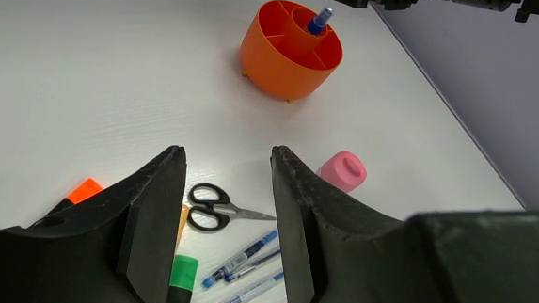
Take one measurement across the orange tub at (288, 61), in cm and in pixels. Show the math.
True size ~ 13.9 cm
Opposite edges: (253, 21), (323, 81)
Size in the image = sqrt((323 - 253)**2 + (81 - 21)**2) = 92 px
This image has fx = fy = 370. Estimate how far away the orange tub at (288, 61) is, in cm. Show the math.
Depth = focal length * true size / size in the image = 370 * 13.9 / 92 = 55.9 cm
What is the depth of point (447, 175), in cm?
66.4
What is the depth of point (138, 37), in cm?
55.5
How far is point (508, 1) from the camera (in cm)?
32.9
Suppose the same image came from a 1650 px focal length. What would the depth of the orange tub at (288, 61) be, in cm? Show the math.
Depth = focal length * true size / size in the image = 1650 * 13.9 / 92 = 249.3 cm
